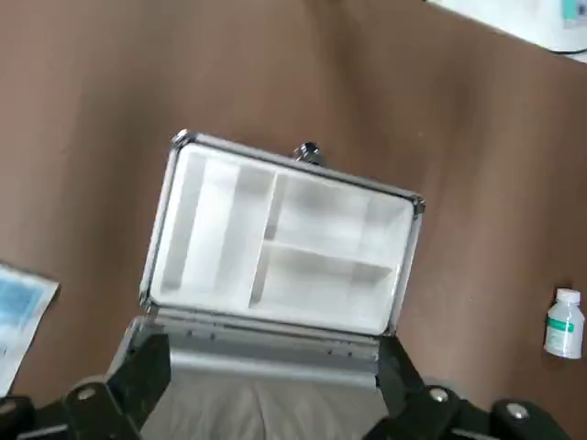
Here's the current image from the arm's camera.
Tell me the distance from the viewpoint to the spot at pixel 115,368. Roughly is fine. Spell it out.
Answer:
Twenty-eight centimetres
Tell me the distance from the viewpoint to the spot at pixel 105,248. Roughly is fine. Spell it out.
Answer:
Forty centimetres
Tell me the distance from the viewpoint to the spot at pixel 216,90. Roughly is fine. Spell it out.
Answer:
Forty-two centimetres
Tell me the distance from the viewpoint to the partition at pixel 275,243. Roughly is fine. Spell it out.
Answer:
Thirty-six centimetres
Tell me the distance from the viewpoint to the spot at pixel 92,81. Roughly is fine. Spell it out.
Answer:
Thirty-nine centimetres
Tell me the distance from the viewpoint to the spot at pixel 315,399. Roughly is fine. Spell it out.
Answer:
Thirty-one centimetres
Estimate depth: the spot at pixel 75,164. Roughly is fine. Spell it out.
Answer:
Thirty-nine centimetres
